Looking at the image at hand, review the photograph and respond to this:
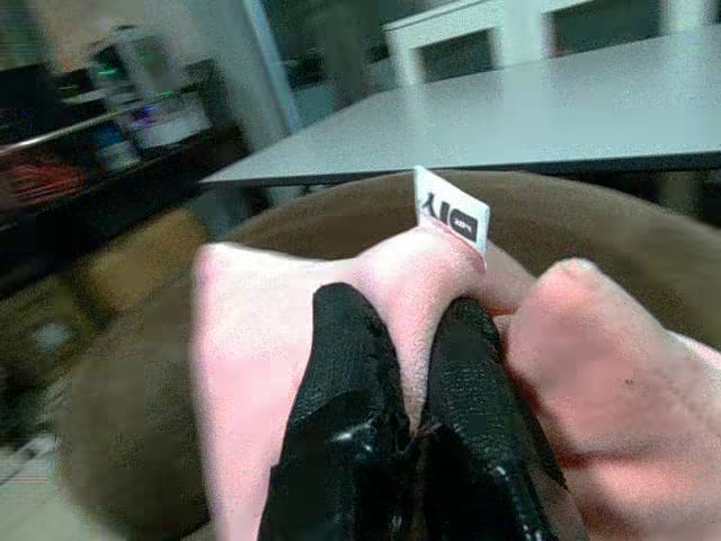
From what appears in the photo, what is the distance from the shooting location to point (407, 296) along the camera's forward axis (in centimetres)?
7.7

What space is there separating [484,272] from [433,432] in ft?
0.109

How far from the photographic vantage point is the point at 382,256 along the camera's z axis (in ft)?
0.296

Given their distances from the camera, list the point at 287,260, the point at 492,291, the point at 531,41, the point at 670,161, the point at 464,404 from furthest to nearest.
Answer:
the point at 531,41 → the point at 670,161 → the point at 287,260 → the point at 492,291 → the point at 464,404

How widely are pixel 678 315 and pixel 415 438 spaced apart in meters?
0.359

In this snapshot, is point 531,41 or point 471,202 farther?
point 531,41

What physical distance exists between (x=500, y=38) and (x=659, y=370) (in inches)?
46.05

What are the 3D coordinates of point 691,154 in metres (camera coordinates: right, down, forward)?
(0.322, -0.107, 0.441)

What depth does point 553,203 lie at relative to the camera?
45.5 centimetres

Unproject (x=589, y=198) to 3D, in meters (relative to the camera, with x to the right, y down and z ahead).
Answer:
(0.223, -0.065, 0.440)

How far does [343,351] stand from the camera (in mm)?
68

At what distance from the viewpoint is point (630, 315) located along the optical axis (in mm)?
64

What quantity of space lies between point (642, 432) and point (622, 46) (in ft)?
3.655

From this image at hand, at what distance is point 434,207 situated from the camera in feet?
0.313

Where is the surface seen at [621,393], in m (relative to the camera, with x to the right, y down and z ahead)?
(0.037, 0.018, 0.065)

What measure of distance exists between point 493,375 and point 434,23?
3.955 ft

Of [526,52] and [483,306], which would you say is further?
[526,52]

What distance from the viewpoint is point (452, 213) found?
9.0 cm

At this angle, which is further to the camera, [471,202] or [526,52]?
[526,52]

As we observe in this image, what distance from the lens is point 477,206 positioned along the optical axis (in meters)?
0.084

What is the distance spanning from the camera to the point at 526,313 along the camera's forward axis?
0.074 meters

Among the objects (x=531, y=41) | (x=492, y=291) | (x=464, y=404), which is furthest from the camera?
(x=531, y=41)
